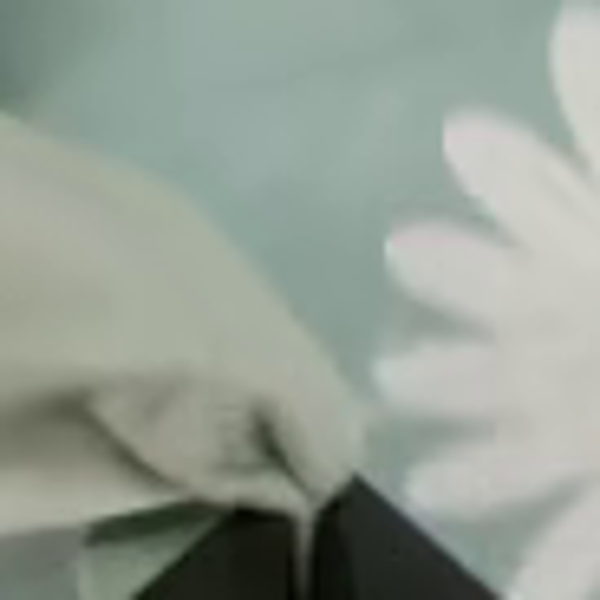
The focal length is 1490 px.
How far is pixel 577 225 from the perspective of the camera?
23.6cm

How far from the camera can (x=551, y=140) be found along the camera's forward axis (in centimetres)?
23.0

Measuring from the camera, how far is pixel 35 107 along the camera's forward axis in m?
0.233

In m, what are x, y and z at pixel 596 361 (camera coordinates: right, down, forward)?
(0.048, 0.010, 0.245)

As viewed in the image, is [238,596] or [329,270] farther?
[329,270]

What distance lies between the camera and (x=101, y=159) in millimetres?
236

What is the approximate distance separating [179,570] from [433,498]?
10.4 cm

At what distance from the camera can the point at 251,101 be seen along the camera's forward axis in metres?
0.231

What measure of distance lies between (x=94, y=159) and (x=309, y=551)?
0.270ft

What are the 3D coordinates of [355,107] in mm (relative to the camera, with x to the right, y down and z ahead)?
(9, -30, 230)

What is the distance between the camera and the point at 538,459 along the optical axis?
254 mm

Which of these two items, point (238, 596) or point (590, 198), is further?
point (590, 198)

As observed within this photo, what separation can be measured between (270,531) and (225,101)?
0.082m

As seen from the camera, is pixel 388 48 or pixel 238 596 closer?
pixel 238 596

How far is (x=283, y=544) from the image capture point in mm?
171

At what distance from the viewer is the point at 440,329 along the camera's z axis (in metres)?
0.245

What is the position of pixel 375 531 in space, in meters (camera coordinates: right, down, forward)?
(0.009, 0.027, 0.175)

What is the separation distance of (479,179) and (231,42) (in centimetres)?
4.4

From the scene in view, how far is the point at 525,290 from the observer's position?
241 mm

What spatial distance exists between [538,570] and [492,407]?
3.3 centimetres
